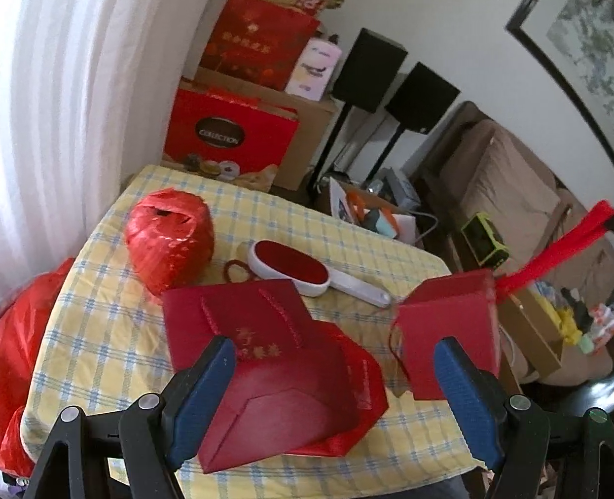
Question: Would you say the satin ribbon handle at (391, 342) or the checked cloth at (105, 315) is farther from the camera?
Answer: the satin ribbon handle

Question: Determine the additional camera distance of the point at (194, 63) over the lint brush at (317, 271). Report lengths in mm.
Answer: 197 millimeters

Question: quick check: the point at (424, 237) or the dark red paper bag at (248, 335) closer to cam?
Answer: the dark red paper bag at (248, 335)

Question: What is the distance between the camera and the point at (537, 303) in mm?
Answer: 937 millimeters

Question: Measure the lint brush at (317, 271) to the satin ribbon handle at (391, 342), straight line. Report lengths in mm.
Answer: 139 millimeters

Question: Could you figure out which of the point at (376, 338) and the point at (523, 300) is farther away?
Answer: the point at (523, 300)

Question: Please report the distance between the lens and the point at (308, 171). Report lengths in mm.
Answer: 1125 millimeters

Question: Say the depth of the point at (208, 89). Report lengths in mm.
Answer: 594 millimeters

